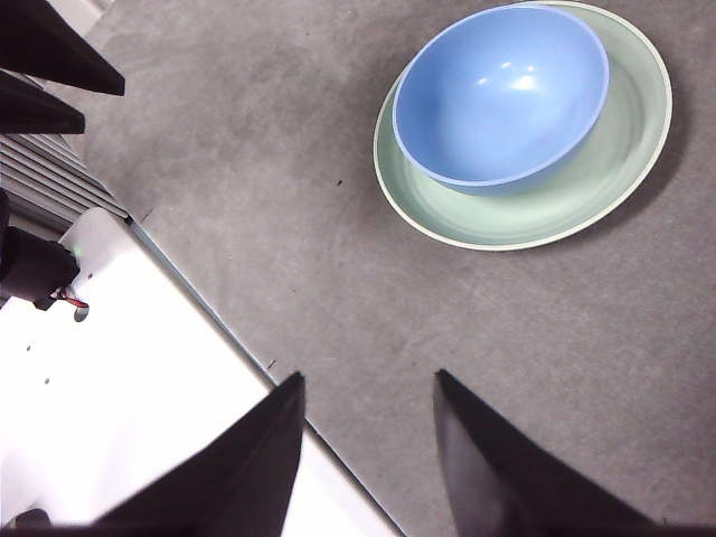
> What's the fingertip-to-target distance if the target is the blue bowl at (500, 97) (cm)? Leave out the unit.
31.2
> What's the fingertip-to-target distance if the target is the green plate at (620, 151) (cm)? Leave out the unit.
29.1
